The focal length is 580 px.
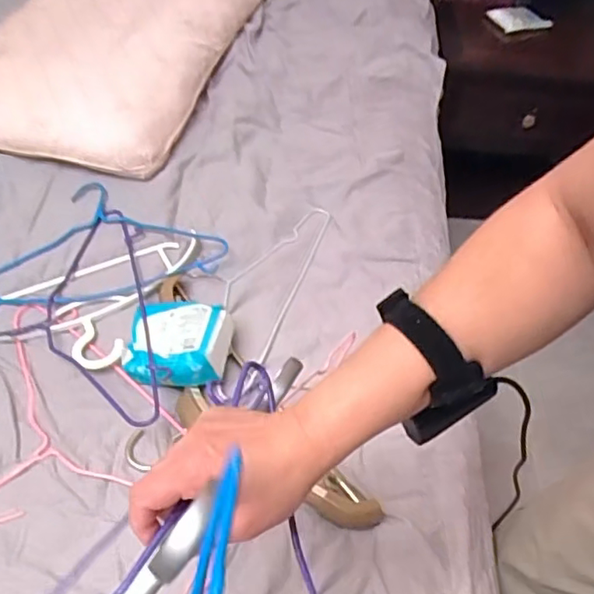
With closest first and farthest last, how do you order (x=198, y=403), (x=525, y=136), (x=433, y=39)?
(x=198, y=403) → (x=433, y=39) → (x=525, y=136)

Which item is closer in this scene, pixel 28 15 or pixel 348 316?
pixel 348 316

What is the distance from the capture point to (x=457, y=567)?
2.097 feet

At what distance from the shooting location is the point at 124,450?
2.272 feet

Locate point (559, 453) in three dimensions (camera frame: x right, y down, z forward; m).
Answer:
(0.599, 0.359, 1.307)

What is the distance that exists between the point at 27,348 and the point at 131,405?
16.7 centimetres

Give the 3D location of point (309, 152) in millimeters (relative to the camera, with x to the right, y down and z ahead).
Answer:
(21, -247, 1063)

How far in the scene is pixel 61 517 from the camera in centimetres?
63.1

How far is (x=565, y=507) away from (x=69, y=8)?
116.6cm

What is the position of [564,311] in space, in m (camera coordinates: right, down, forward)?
(0.162, 0.010, 0.359)

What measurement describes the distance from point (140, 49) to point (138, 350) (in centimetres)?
57.9

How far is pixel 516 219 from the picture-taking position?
0.36m

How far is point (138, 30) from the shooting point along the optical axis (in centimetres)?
109.9

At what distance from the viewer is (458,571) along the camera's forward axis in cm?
63.6

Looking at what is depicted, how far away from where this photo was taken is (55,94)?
39.54 inches

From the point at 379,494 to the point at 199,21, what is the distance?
37.54 inches

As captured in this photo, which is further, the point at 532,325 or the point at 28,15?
the point at 28,15

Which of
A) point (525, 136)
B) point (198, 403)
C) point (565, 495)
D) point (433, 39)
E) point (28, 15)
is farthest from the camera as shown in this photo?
point (525, 136)

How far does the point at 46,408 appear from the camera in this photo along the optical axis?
28.19 inches

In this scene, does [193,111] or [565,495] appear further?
[193,111]

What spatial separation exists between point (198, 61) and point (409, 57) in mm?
414

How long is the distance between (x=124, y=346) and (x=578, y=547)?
1.905 ft

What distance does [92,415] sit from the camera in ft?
2.34
